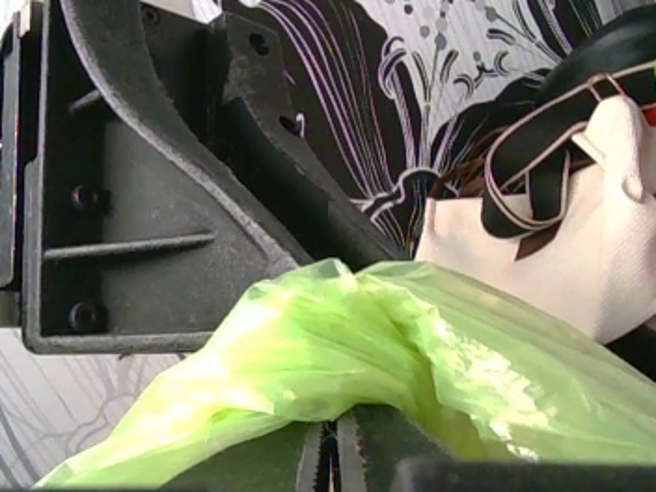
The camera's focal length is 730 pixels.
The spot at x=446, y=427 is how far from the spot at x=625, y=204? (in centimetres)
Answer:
~46.9 centimetres
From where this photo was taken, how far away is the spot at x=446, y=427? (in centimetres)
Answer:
~11.1 centimetres
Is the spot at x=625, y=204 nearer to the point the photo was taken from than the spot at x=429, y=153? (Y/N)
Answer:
Y
